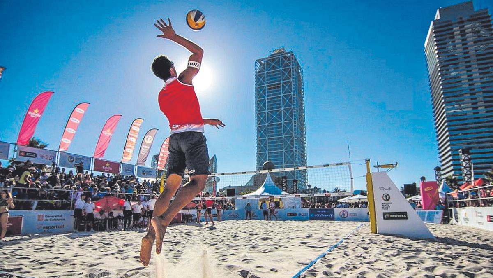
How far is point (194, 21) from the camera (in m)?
2.87
